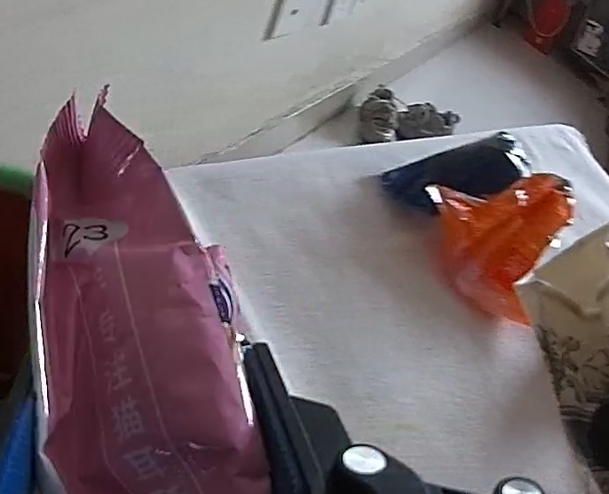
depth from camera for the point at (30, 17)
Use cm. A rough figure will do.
Maybe 41 cm.
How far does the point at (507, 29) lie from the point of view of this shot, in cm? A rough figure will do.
236 cm from the camera.
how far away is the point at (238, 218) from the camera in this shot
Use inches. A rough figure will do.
13 in.
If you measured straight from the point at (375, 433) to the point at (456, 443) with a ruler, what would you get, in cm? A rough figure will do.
It's about 5 cm.
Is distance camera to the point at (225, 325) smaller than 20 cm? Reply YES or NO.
YES
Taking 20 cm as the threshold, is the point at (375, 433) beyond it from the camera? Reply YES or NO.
YES
